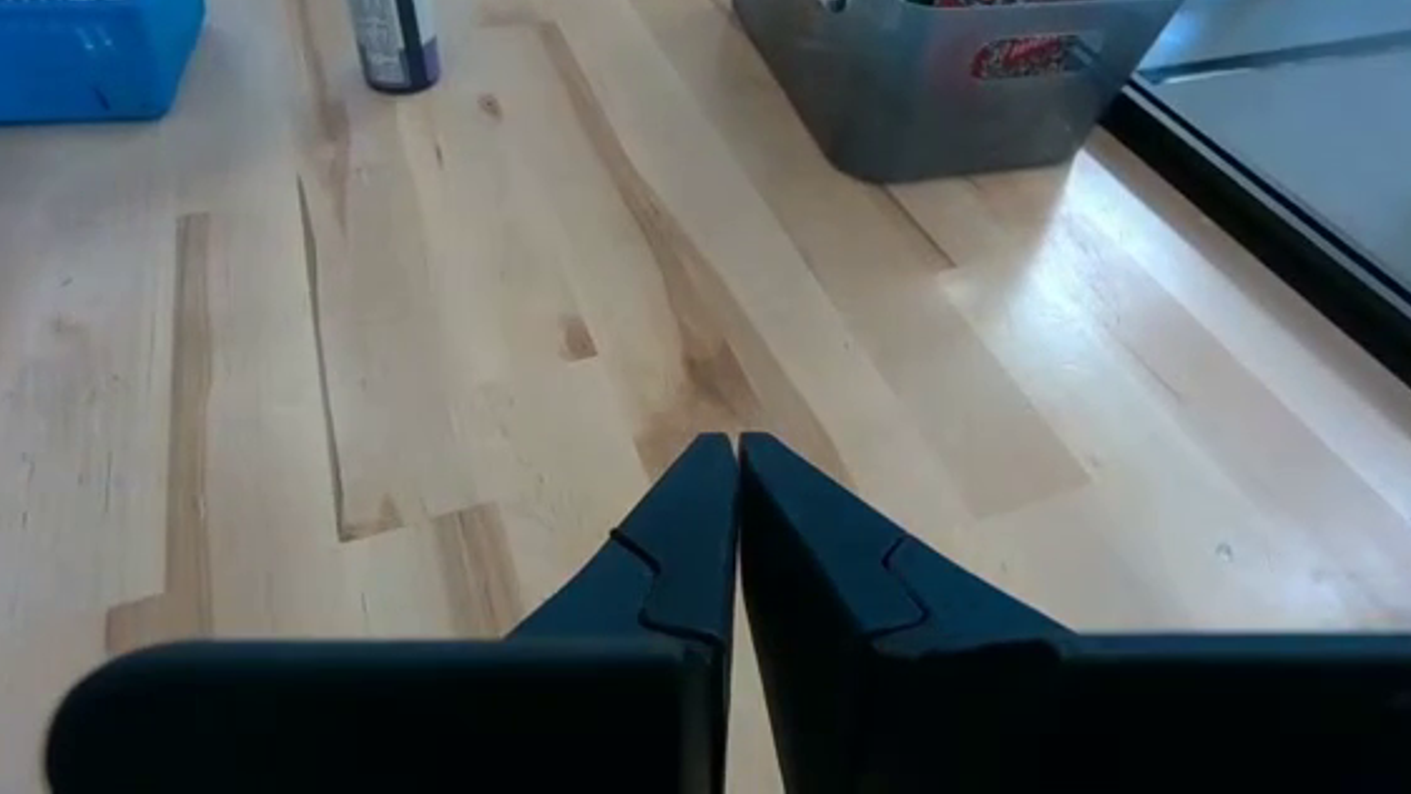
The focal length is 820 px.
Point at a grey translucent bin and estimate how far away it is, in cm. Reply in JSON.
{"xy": [910, 119], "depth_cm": 32.2}
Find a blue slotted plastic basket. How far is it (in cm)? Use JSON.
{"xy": [1, 54], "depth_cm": 30.4}
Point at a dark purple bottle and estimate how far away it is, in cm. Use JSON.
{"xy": [407, 26], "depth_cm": 34.8}
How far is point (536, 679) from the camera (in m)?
0.035
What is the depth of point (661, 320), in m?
0.288
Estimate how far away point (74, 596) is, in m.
0.209
